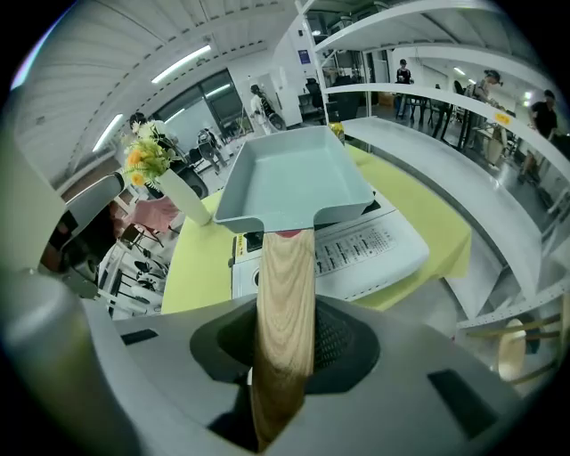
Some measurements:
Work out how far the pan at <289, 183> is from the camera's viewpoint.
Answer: 0.173 m
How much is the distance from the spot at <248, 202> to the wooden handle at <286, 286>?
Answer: 0.117 m
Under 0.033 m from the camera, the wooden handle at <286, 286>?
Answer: no
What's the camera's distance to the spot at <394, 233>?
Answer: 0.142 m
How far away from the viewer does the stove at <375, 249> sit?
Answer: 0.139 m
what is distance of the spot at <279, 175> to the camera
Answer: 0.186 m
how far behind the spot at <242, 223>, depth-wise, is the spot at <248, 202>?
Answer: 0.035 m
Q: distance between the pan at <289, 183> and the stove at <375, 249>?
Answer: 0.135 m
